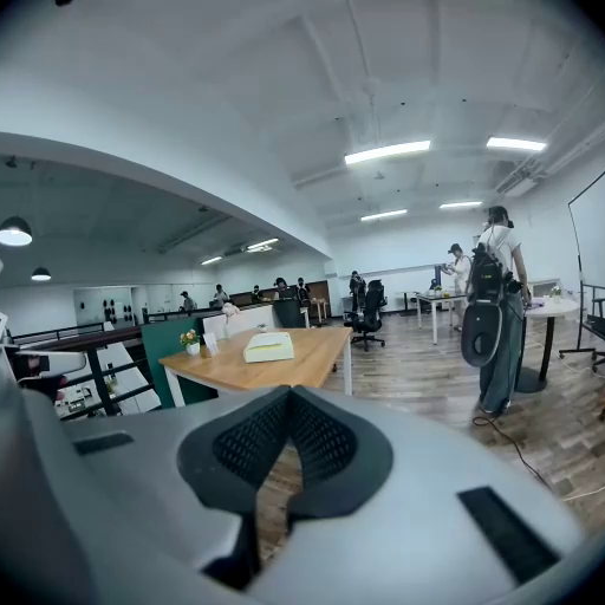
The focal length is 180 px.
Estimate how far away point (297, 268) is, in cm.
609.5
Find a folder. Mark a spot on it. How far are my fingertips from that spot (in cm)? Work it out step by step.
Where the fingertips would meet: pixel (284, 381), depth ~ 10.7 cm
Folder: pixel (268, 346), depth ~ 84.8 cm
Forward = object depth - fingertip depth = 84.8 - 10.7 = 74.1 cm
Right of the fingertips ~ -12.2 cm
Down from the fingertips ~ 18.9 cm
Total distance = sqrt(forward**2 + right**2 + down**2) = sqrt(74.1**2 + (-12.2)**2 + 18.9**2) = 77.4 cm
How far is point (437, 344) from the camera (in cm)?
236.1
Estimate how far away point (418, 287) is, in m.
4.932
